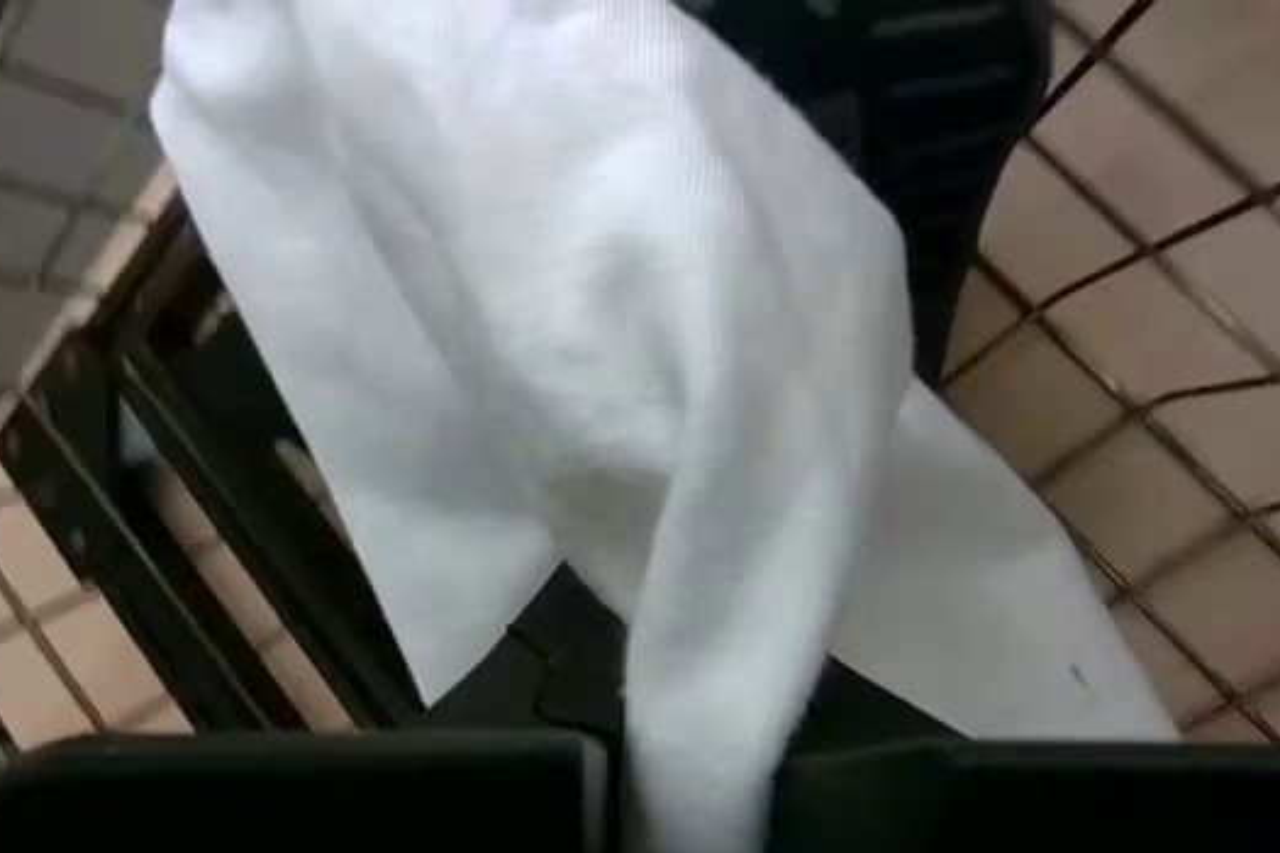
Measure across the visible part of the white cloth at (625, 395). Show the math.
Physical size ≈ 8.2 cm
Opposite edges: (355, 546), (901, 243)
Size in pixels = √((901 - 355)² + (546 - 243)²) = 624 px
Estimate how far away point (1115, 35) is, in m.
0.155
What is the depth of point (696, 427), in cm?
7.2
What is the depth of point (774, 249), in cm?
7.5
